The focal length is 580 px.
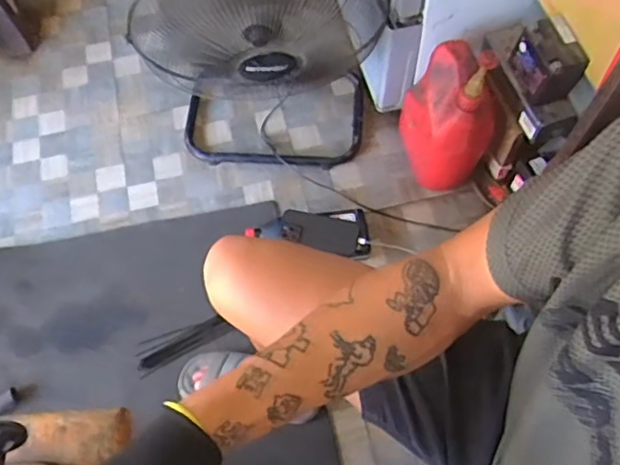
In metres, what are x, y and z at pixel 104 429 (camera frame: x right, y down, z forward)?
(-0.247, 0.237, 0.694)

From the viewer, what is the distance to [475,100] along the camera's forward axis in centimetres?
104.6

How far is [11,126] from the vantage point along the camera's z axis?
146.8cm

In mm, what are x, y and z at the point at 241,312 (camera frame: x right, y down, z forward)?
(-78, 91, 659)

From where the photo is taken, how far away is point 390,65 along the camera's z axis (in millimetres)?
1272

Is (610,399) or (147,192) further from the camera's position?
(147,192)

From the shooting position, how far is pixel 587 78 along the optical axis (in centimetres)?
102.0

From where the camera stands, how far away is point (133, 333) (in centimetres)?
121.7

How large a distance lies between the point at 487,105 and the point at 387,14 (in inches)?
10.73

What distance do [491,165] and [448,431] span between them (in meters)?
0.799

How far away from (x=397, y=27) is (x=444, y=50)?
0.119 m

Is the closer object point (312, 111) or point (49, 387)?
point (49, 387)

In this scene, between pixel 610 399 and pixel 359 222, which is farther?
pixel 359 222

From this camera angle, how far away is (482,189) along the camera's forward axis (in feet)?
4.347

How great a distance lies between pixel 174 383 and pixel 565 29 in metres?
0.992

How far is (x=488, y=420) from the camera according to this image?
615 millimetres

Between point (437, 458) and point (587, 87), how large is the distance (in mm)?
727

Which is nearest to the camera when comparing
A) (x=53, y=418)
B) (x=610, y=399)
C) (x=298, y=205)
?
(x=610, y=399)

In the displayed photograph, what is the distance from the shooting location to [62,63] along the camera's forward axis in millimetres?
1553

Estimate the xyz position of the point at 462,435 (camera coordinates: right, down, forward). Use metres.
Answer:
(0.161, 0.214, 0.616)

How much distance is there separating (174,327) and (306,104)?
645 mm

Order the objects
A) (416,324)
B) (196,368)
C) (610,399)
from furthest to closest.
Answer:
(196,368)
(416,324)
(610,399)

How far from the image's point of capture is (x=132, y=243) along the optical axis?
4.303 feet
